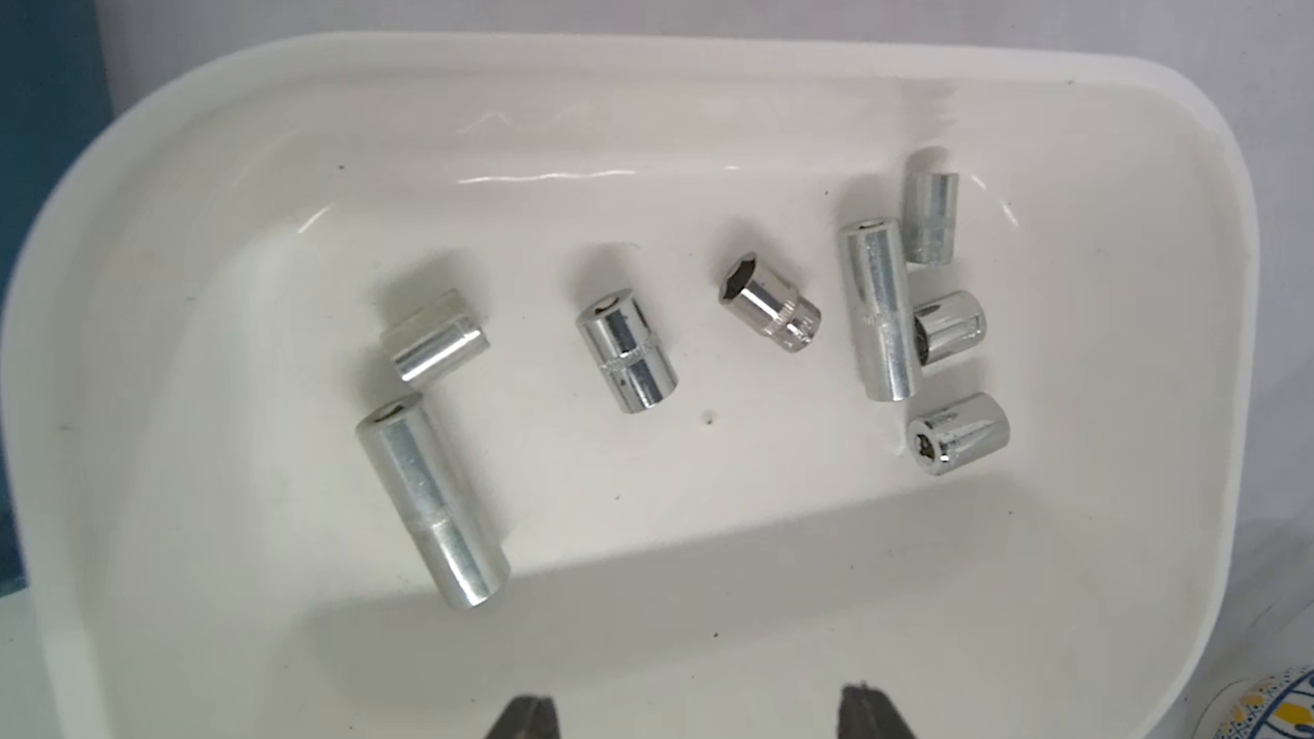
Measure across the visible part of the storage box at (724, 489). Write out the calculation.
Actual span ~ 24.5 cm
Endpoints: (12, 489), (1238, 489)
Apparent span = 1238 - 12 = 1226 px
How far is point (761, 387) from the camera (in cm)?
19.5
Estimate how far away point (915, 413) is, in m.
0.215
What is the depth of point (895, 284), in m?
0.193
